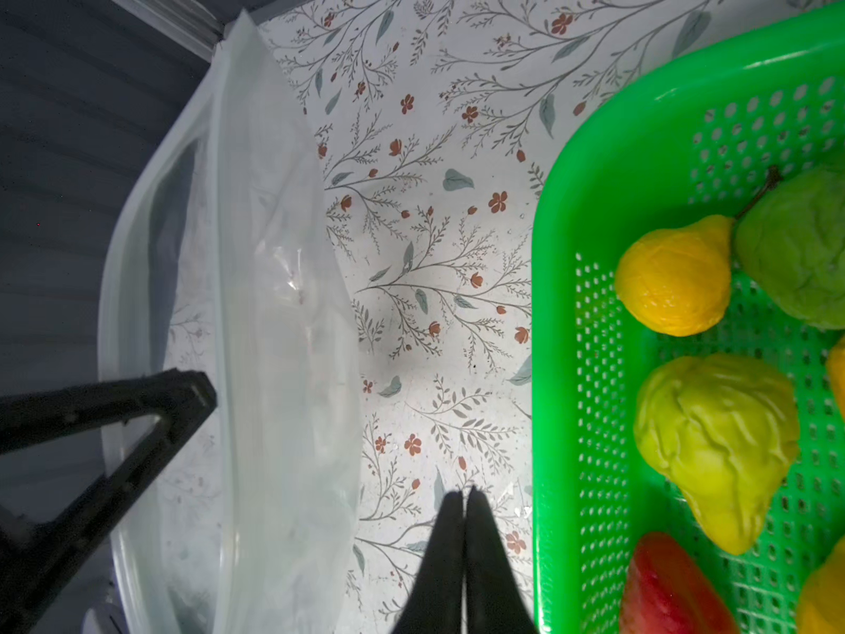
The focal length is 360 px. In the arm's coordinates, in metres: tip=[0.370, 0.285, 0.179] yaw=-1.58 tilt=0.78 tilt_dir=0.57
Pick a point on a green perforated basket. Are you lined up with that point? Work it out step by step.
Green perforated basket: pixel (559, 329)
Where the gripper would land if it went straight down: (538, 457)
Offset right in the picture ≈ 0.012 m
Offset up in the picture ≈ 0.051 m
Picture right, in the arm's axes = (cos(yaw), sin(yaw)) = (cos(-1.58), sin(-1.58)) = (-0.009, -1.000)
Picture up, in the arm's axes = (-sin(yaw), cos(yaw)) = (1.000, -0.009)
Move = offset right × picture right + offset up × picture up = 0.012 × (-0.009, -1.000) + 0.051 × (1.000, -0.009) = (0.051, -0.012) m
Goal = tip + move = (0.370, 0.285) + (0.051, -0.012) = (0.421, 0.273) m
Length of the move = √(0.051² + (-0.012)²) = 0.052 m
Lined up (within 0.02 m)? 0.052 ≥ 0.02, so no
